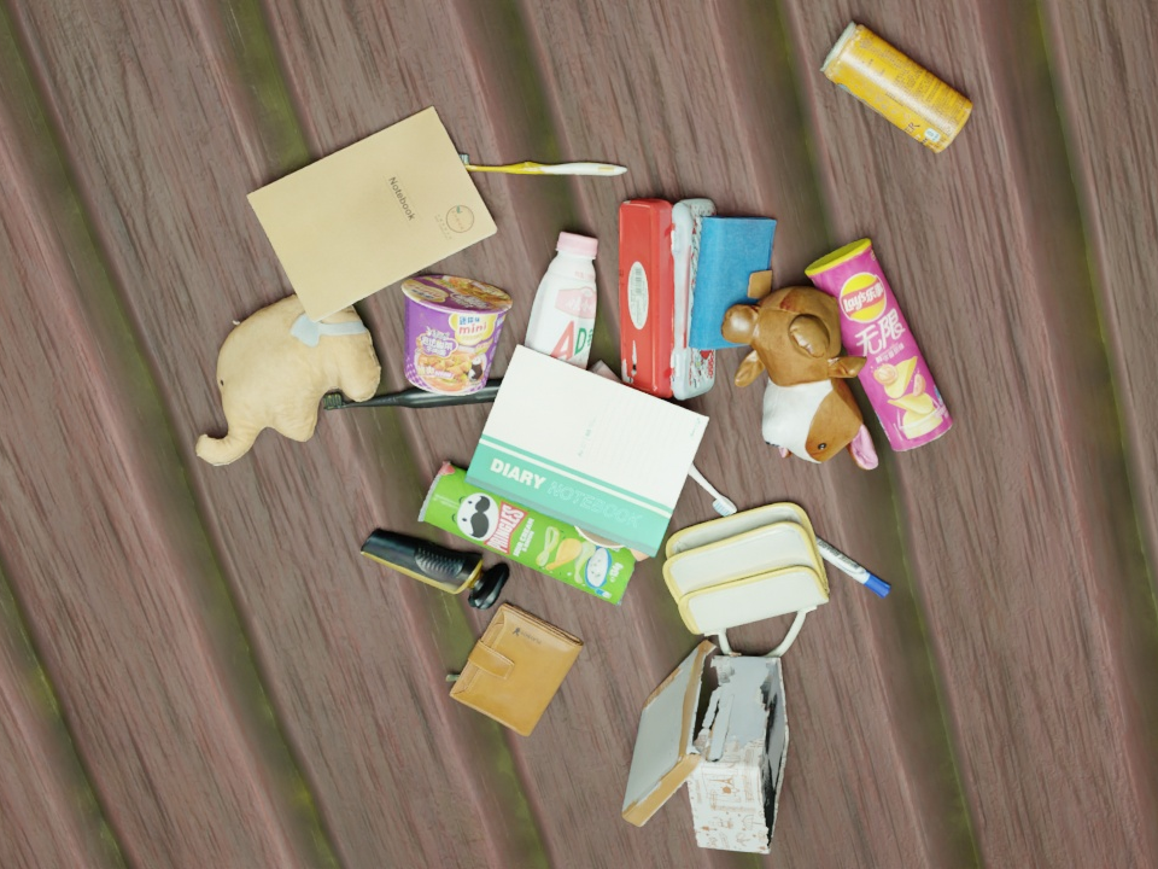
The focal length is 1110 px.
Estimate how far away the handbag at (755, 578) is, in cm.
120.2
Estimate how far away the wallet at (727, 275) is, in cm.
111.4
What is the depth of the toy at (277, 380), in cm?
116.2
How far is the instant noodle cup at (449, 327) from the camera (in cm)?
113.5
